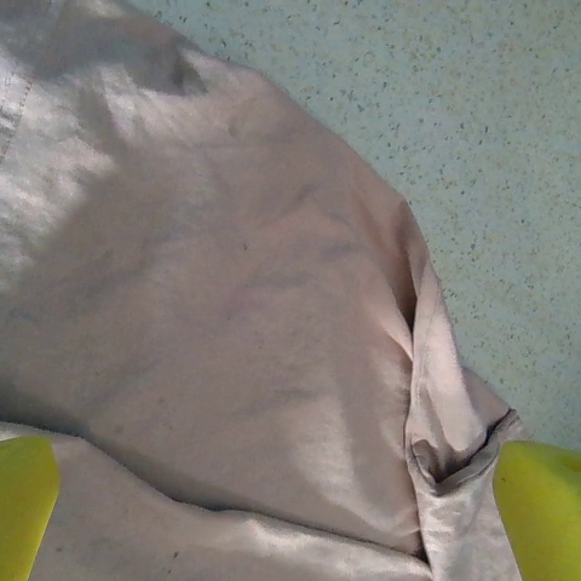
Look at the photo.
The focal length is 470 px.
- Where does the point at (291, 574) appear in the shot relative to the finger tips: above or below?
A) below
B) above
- A
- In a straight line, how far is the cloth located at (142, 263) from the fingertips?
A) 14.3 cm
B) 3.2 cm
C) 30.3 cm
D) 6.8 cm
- A
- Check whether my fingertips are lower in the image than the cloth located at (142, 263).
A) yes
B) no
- A
